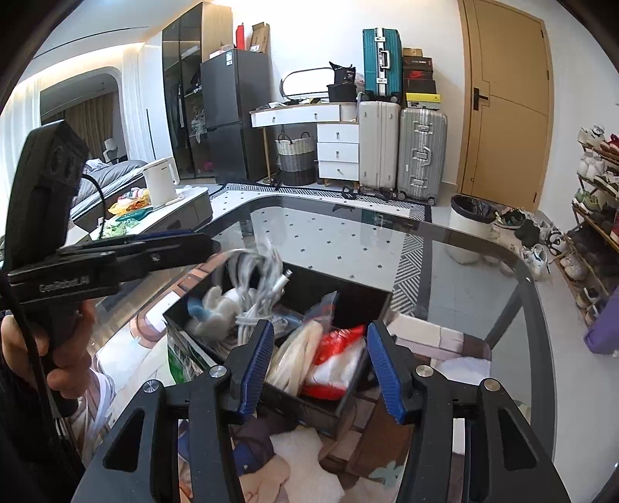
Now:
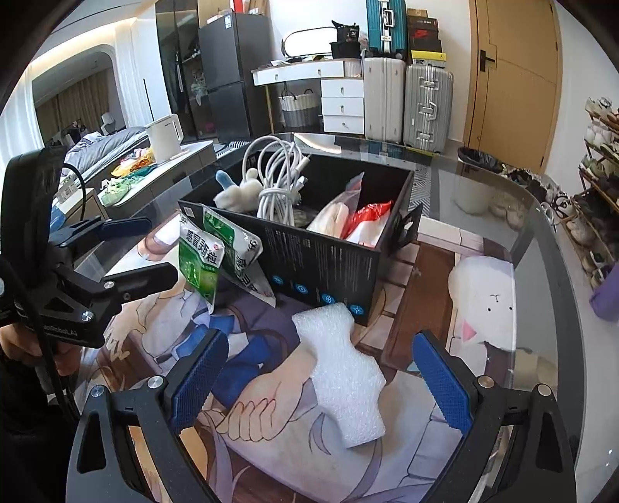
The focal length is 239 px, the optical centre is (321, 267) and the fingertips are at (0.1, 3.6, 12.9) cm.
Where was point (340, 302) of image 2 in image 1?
[311, 427]
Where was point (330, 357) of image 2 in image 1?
[300, 473]
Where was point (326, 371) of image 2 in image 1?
[296, 484]
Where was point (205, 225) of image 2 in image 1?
[189, 350]
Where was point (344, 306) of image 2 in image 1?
[315, 431]
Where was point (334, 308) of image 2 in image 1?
[305, 434]
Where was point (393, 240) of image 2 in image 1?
[361, 380]
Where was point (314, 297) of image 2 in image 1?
[290, 418]
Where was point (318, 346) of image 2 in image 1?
[290, 463]
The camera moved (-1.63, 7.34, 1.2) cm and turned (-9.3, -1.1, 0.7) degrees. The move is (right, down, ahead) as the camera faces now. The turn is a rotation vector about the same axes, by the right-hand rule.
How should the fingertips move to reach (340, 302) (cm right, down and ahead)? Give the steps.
Match in image 1: (311, 427)
Lens distortion: too large to triangulate
Depth: about 16.2 cm
Right of the camera = (x - centre x) * depth / focal length = (340 - 321) * 16.2 / 239 = 1.3 cm
Down from the camera = (y - centre y) * depth / focal length = (302 - 267) * 16.2 / 239 = 2.4 cm
From the fingertips = (right, down, depth) - fingertips = (1.3, 2.4, 16.2) - (0.1, 3.6, 12.9) = (1.2, -1.2, 3.3) cm
Between the fingers? no
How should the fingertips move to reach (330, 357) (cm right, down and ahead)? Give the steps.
Match in image 1: (300, 473)
Lens distortion: too large to triangulate
Depth: about 13.3 cm
Right of the camera: about 0.6 cm
Down from the camera: about 5.2 cm
From the fingertips = (right, down, depth) - fingertips = (0.6, 5.2, 13.3) - (0.1, 3.6, 12.9) = (0.5, 1.6, 0.4) cm
Between the fingers? maybe
